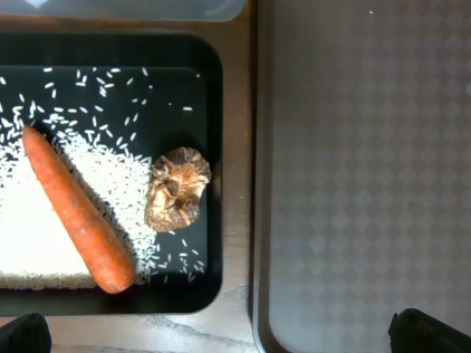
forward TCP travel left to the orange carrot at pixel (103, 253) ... 5.5 inches
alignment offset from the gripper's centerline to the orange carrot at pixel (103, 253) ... 3.2 inches left, 2.8 inches down
